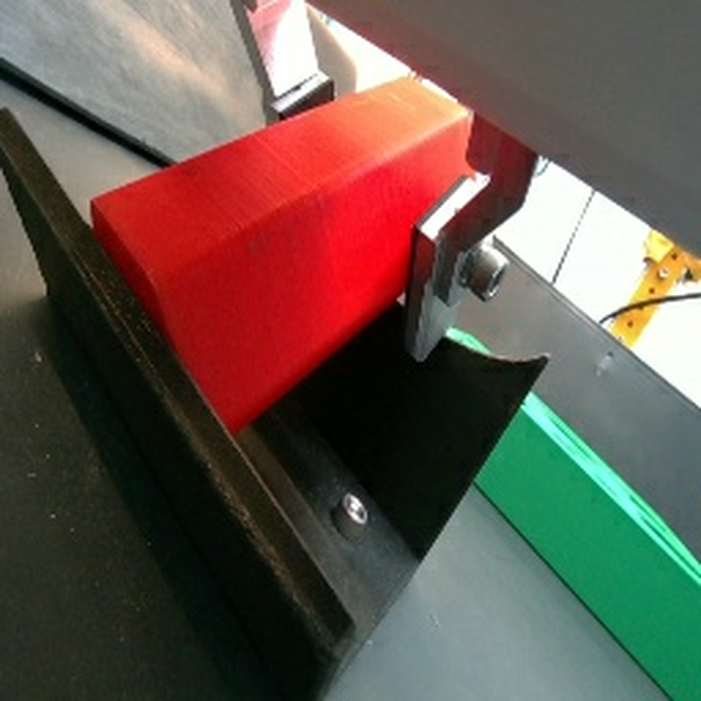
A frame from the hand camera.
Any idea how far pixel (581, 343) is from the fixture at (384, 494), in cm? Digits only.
45.9

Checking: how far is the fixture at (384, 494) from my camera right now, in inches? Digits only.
6.2

